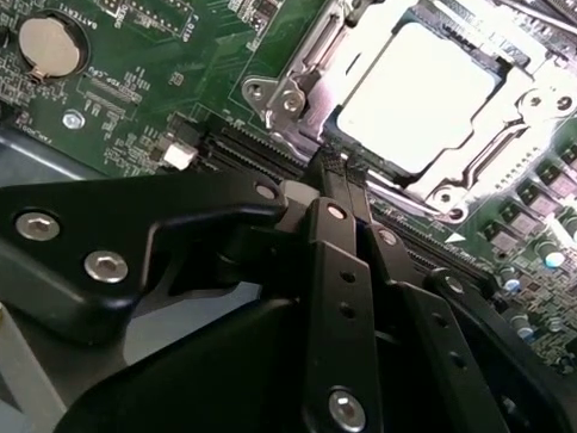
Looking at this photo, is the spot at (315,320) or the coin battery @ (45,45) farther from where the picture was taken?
coin battery @ (45,45)

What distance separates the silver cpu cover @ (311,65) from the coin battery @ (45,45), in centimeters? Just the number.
8.9

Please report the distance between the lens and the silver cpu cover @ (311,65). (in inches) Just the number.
6.1

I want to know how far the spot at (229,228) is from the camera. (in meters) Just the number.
0.105

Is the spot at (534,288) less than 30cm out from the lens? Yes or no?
yes

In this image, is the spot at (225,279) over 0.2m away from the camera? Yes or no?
no

